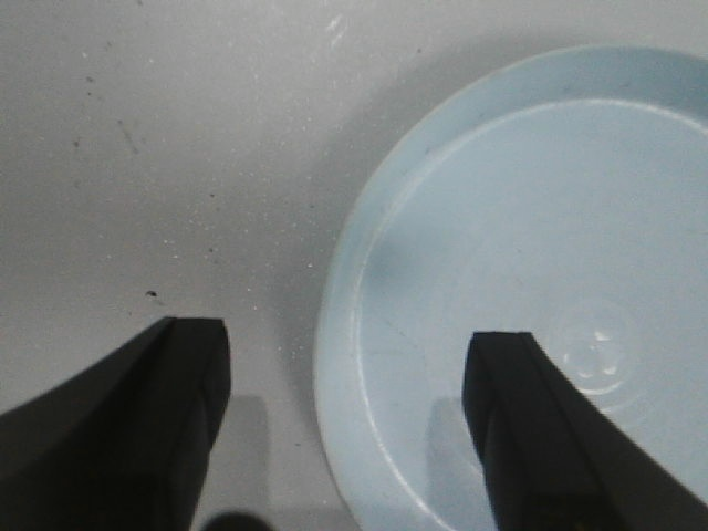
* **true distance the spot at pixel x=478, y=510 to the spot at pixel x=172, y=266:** 12.9 centimetres
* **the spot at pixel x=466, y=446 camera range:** 18.0 centimetres
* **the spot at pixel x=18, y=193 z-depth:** 17.3 centimetres
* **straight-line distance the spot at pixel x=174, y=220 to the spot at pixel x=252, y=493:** 9.3 centimetres
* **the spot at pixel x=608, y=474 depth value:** 7.2 centimetres
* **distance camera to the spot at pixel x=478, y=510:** 18.0 centimetres
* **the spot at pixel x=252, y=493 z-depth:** 17.8 centimetres
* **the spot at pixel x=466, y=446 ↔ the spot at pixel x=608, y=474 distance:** 11.4 centimetres
